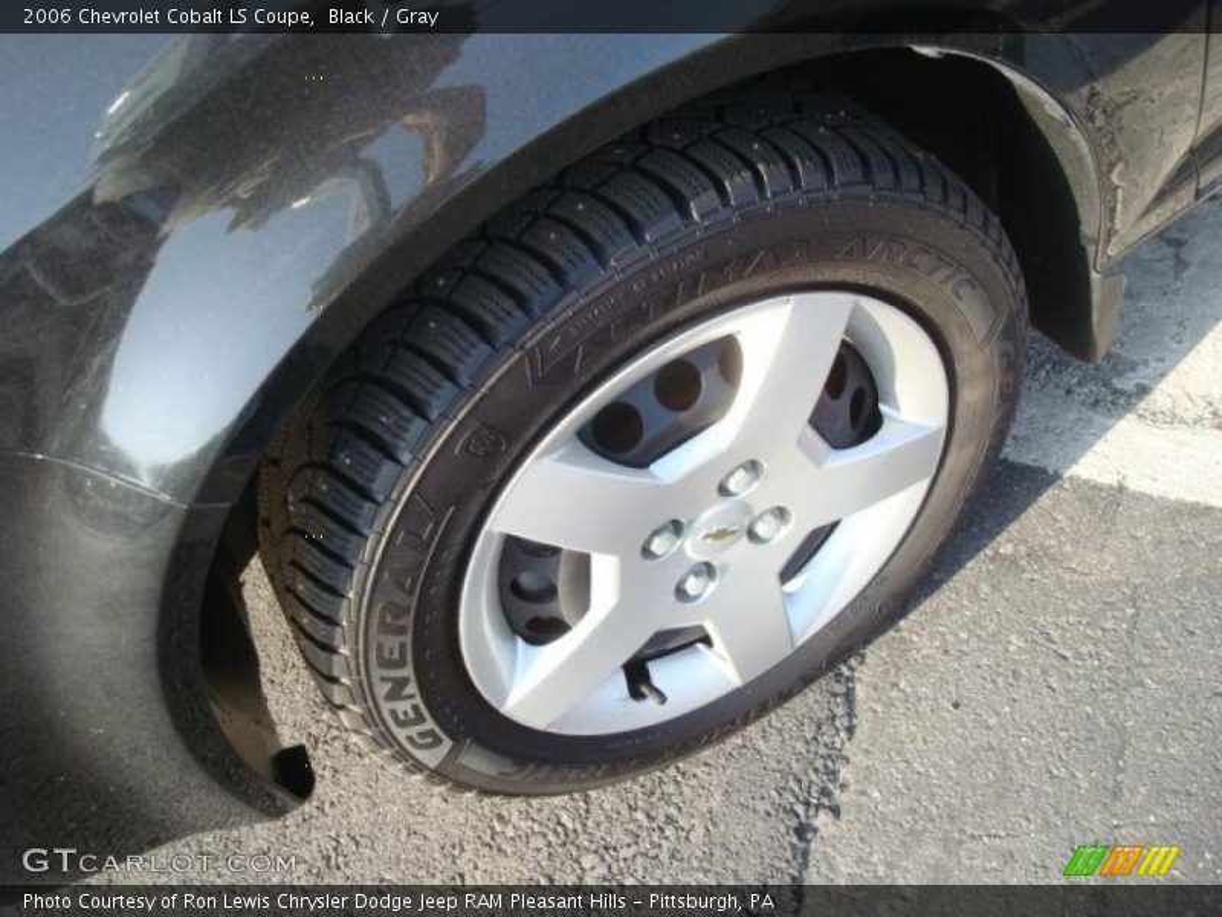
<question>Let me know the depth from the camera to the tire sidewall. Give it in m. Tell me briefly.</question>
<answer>I'd say 1.27 m.</answer>
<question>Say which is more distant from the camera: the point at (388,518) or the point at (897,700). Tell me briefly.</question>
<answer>The point at (897,700), it's more distant.</answer>
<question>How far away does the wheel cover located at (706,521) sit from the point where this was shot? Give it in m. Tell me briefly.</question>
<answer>Approximately 1.43 m.</answer>
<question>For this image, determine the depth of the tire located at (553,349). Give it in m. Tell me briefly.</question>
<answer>Estimated at 1.26 m.</answer>
